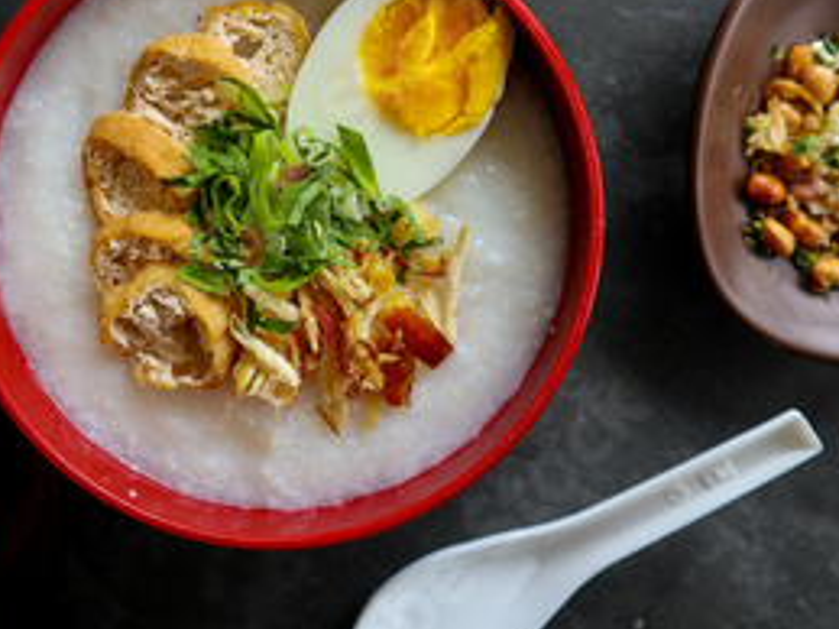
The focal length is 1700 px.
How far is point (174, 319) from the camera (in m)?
0.384
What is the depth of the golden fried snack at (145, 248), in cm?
38.5
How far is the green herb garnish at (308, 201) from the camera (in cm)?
38.0
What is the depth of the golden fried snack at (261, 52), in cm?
39.6
